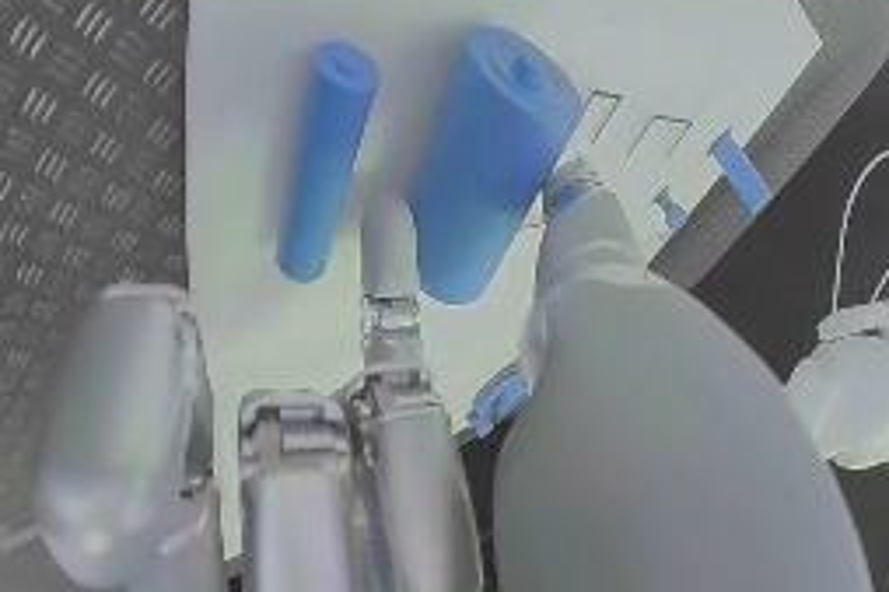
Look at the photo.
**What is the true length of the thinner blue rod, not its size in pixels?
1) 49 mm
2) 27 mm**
1) 49 mm

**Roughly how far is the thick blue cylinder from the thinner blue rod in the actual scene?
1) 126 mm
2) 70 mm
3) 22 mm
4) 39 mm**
4) 39 mm

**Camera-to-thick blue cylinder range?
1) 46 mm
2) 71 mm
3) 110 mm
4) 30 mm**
3) 110 mm

